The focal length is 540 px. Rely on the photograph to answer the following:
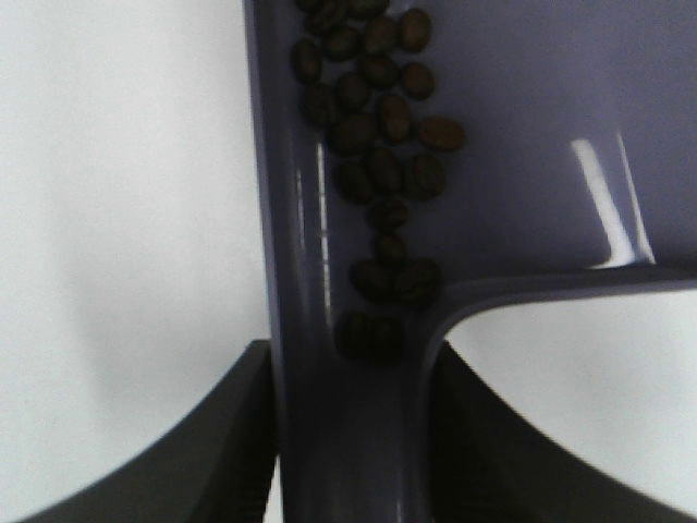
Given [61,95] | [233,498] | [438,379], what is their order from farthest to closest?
[61,95] > [438,379] > [233,498]

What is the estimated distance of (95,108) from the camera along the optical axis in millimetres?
153

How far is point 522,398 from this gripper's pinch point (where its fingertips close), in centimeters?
6.5

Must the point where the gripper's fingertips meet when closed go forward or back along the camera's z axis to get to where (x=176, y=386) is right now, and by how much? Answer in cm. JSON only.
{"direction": "forward", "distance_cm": 3.5}

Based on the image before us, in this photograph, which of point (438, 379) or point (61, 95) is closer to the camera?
point (438, 379)

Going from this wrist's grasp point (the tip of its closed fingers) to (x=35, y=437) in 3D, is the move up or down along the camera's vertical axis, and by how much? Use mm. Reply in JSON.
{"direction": "down", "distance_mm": 26}

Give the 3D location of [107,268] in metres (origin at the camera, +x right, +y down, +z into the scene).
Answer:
(-0.069, 0.009, 0.155)

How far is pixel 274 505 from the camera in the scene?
5.80 inches

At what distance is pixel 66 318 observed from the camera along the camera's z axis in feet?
0.509

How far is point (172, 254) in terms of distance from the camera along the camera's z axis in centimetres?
15.5

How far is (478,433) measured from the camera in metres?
0.081

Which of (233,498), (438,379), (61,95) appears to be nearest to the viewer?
(233,498)

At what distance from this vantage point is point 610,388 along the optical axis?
158 millimetres

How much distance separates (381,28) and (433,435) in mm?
84

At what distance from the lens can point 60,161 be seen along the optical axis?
0.154 metres

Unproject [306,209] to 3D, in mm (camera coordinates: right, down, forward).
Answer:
(-9, -6, 115)

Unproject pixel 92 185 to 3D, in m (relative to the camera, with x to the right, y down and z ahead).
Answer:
(-0.072, -0.015, 0.154)

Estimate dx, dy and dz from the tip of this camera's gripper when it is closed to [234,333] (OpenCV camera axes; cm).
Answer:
(-3.2, -0.4, 3.5)

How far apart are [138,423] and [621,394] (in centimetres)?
14.0

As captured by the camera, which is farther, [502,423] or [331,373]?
[331,373]

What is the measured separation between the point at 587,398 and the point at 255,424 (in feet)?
0.361

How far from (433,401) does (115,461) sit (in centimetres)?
10.5

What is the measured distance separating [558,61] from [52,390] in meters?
0.159

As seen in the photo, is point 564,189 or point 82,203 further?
point 82,203

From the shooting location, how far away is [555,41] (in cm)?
11.9

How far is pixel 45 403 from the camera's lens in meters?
0.156

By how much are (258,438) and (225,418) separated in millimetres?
13
